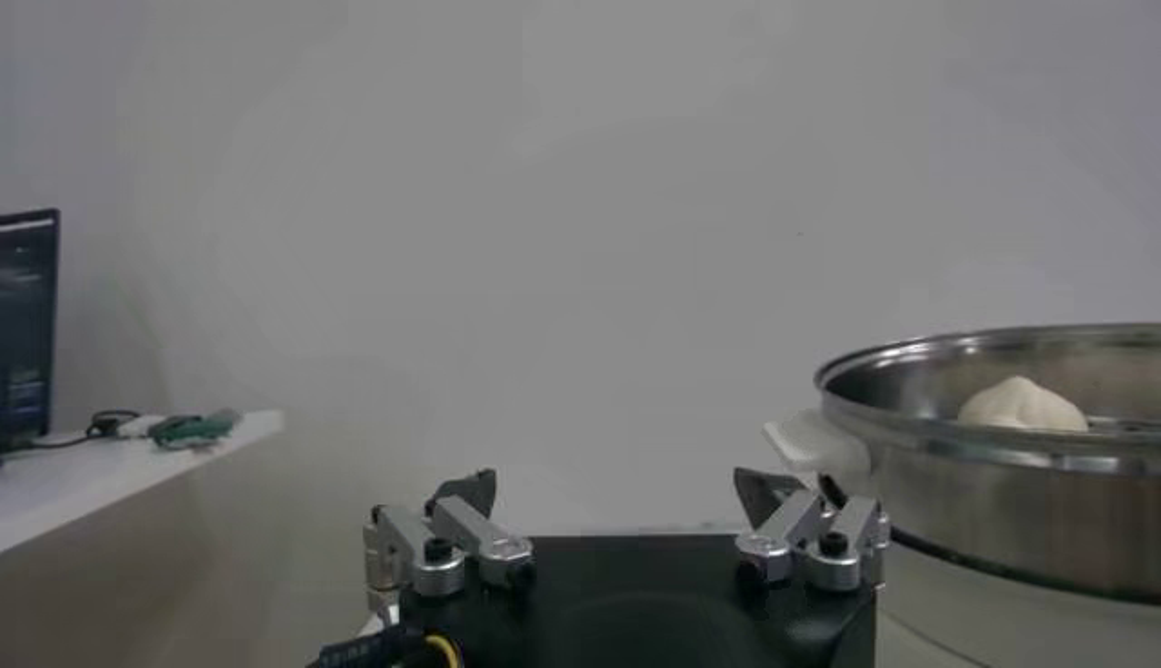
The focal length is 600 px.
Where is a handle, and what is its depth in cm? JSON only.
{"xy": [817, 449], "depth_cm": 35.0}
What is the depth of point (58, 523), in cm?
39.7
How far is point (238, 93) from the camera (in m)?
0.706
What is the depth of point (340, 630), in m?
0.786
